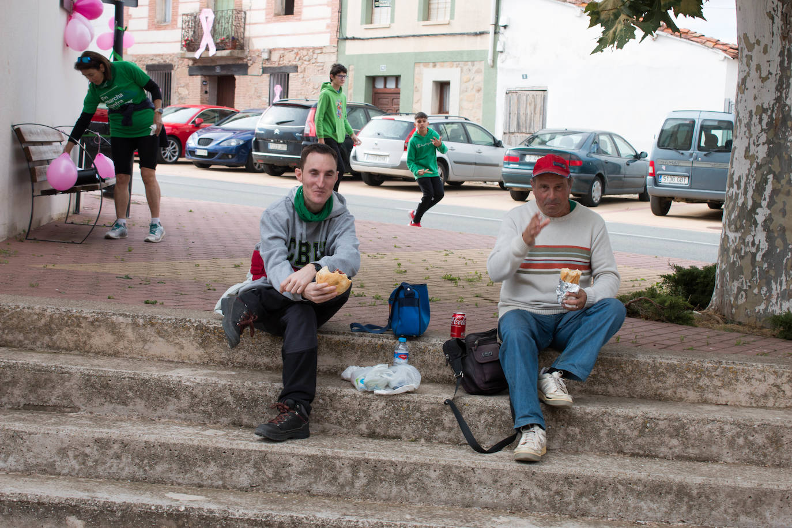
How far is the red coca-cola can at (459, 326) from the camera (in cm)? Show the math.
Opposite edges: (459, 311), (457, 338)
True size ≈ 13.5 cm
Size in the image = √((459 - 457)² + (338 - 311)²) = 27 px
Focal length ≈ 840 px
Distance from the camera = focal length · true size / size in the image = 840 · 13.5 / 27 = 420.0 cm
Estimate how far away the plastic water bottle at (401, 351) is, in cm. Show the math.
Opposite edges: (402, 337), (400, 364)
True size ≈ 13.2 cm
Size in the image = √((402 - 400)² + (364 - 337)²) = 27 px
Distance from the camera = focal length · true size / size in the image = 840 · 13.2 / 27 = 410.7 cm
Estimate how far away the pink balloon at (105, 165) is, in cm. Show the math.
Opposite edges: (103, 153), (103, 179)
True size ≈ 23.2 cm
Size in the image = 179 - 153 = 26 px
Distance from the camera = focal length · true size / size in the image = 840 · 23.2 / 26 = 749.5 cm
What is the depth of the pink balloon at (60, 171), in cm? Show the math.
Opposite edges: (63, 152), (63, 190)
True size ≈ 33.3 cm
Size in the image = 190 - 152 = 38 px
Distance from the camera = focal length · true size / size in the image = 840 · 33.3 / 38 = 736.1 cm
